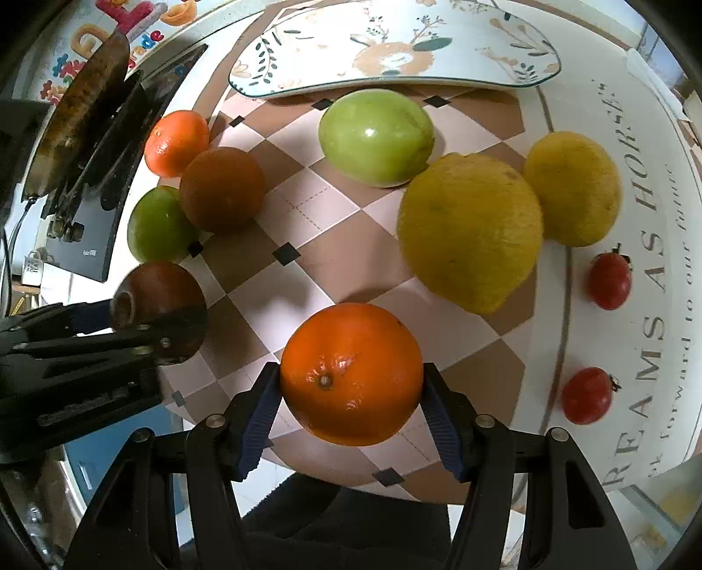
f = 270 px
| the glossy green fruit camera distance | 10.3 cm |
| 3D dist the large orange at [351, 373] to the glossy green fruit at [376, 137] | 9.7 cm |
| the large orange grasp width | 5.5 cm |
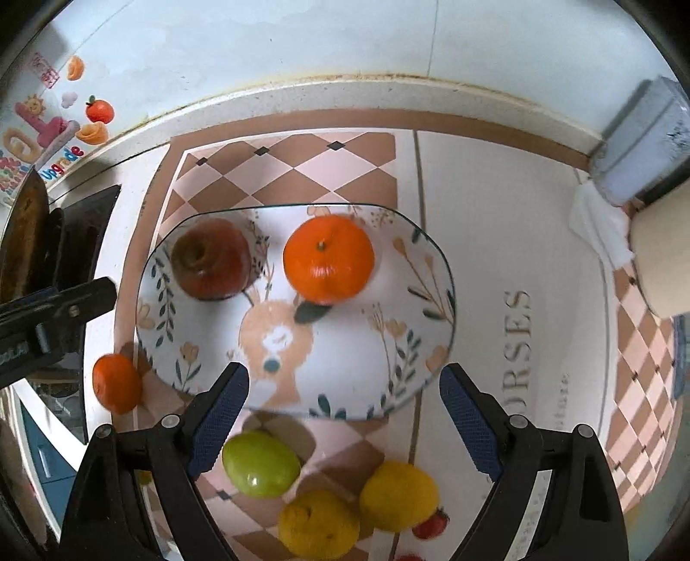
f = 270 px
| the red-green apple at [211, 259] camera distance | 16.2 cm |
| 3D dist the floral plate at [423, 302] to the green apple at [261, 464] | 16.4 cm |
| the orange grasp width | 6.0 cm |
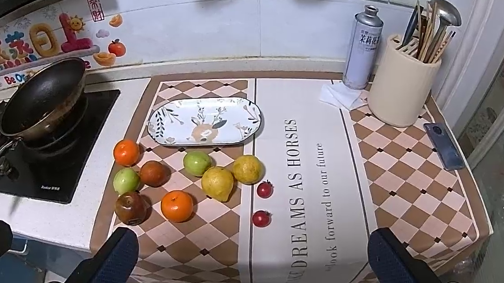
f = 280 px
| the empty oval floral plate camera distance | 67.4 cm |
| 3D dist the orange at [177, 205] to the empty oval floral plate at [206, 120] | 25.6 cm |
